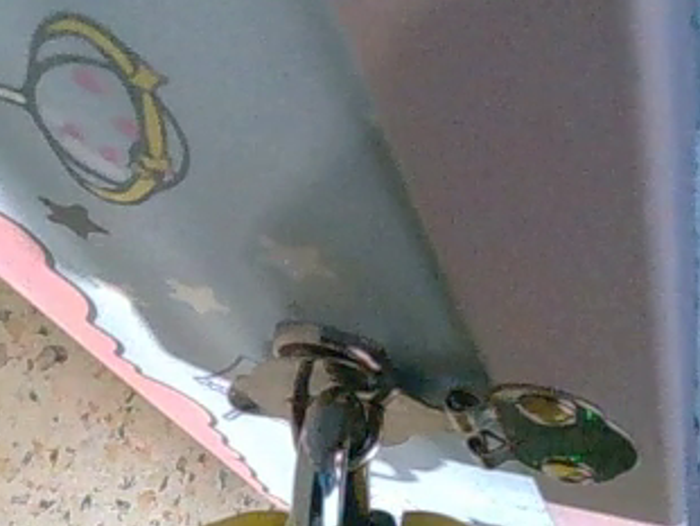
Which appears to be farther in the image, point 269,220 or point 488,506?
point 488,506

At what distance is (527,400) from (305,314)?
20 millimetres

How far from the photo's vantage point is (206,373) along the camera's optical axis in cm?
10.3

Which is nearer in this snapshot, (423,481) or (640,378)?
(640,378)

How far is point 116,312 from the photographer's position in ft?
0.321

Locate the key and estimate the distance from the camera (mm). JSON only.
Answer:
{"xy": [321, 495], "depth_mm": 74}

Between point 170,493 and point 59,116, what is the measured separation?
0.360ft

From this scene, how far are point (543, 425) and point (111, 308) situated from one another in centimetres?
4.8

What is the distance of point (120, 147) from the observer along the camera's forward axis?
0.063m

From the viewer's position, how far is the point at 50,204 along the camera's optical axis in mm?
77

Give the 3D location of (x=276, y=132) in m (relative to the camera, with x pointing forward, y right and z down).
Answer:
(0.054, -0.005, -0.008)

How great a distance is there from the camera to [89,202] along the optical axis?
0.073m

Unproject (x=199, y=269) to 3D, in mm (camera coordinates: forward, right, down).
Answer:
(77, -13, 1)

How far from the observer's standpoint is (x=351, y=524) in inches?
3.07

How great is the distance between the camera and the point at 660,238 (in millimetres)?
49

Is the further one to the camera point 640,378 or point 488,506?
point 488,506

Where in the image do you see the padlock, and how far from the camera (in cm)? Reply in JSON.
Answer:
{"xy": [549, 432], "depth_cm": 8.0}

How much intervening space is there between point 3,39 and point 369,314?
3.4 cm

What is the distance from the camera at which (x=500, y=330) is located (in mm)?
65
